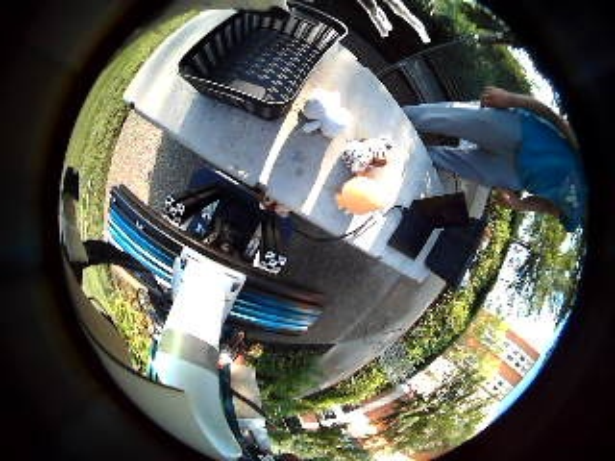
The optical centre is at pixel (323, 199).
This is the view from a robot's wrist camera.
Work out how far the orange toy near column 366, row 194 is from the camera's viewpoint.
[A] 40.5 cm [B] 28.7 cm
[A]
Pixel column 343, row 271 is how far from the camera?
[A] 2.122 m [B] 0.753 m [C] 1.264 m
[C]
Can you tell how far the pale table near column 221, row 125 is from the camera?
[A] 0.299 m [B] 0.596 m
[A]
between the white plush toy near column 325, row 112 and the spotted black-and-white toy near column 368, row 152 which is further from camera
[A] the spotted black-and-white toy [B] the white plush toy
[A]
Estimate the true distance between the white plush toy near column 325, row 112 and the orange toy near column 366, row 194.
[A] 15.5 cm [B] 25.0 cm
[B]
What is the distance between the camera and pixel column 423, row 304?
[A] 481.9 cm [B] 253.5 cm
[B]
